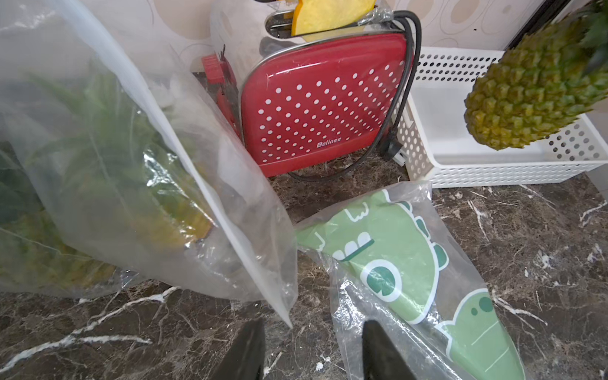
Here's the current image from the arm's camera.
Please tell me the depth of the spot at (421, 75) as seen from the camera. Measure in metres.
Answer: 0.523 m.
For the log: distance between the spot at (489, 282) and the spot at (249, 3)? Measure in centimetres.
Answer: 48.6 cm.
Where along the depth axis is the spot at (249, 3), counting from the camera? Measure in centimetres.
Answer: 28.8 cm.
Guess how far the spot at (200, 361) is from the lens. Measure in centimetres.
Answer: 29.6 cm.
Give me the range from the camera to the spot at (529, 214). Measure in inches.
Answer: 17.0 in.
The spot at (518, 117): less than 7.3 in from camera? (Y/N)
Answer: N.
